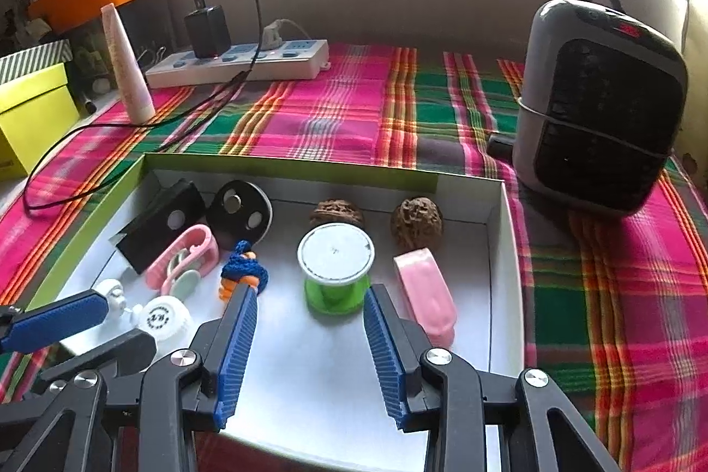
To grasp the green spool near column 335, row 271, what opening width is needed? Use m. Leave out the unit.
0.030
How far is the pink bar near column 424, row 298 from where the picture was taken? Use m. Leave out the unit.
0.132
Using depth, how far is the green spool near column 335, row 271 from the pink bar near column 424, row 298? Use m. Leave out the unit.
0.040
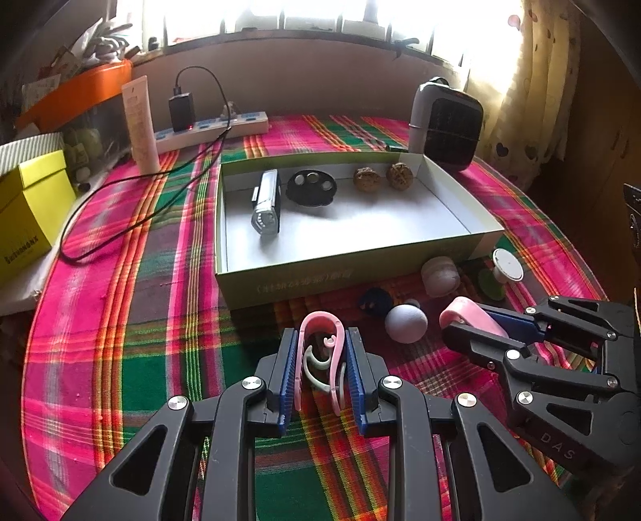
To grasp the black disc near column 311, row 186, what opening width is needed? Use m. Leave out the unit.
0.046
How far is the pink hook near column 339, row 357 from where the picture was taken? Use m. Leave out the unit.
0.107
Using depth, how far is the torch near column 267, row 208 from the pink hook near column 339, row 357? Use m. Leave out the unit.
0.120
